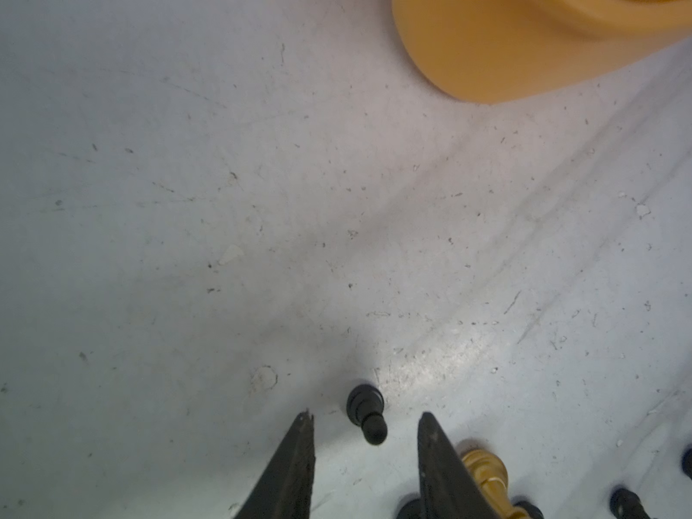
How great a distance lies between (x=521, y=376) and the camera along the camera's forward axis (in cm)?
13.5

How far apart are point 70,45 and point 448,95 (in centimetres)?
13.8

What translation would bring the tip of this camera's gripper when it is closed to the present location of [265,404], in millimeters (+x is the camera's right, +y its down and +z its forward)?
(-35, 2, 19)

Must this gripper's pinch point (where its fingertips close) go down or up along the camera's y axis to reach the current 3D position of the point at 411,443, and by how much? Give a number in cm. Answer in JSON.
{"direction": "down", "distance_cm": 2.5}

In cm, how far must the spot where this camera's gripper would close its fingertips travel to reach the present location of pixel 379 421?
1.5

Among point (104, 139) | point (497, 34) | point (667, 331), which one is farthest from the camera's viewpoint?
point (667, 331)

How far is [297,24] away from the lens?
0.369 ft

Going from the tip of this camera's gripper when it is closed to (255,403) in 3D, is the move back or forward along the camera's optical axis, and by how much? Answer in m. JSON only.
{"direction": "forward", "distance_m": 0.019}

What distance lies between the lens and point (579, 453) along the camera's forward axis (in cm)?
14.3

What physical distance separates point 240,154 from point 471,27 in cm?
8.5

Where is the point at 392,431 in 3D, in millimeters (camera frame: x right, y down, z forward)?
(20, 69, 125)

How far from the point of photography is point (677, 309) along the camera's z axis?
15.3 centimetres

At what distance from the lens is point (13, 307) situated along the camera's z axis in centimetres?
9.9

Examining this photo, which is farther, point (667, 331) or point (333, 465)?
point (667, 331)

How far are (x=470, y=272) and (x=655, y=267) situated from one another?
0.111 m

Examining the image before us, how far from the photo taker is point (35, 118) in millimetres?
99

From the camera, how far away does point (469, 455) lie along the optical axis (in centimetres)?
12.8

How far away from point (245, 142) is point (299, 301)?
0.060 m

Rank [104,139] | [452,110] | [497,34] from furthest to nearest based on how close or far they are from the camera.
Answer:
[452,110] → [104,139] → [497,34]

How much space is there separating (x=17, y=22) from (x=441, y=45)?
0.137m

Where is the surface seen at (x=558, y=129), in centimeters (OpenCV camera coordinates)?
(10.1, -5.8, 13.5)

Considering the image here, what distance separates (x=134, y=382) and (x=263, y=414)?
0.046 m

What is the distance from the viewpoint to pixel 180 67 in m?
0.106

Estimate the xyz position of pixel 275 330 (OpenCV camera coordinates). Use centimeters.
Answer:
(-2.7, 2.6, 11.4)

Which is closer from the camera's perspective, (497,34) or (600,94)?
(497,34)

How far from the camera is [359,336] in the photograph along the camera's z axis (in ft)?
0.396
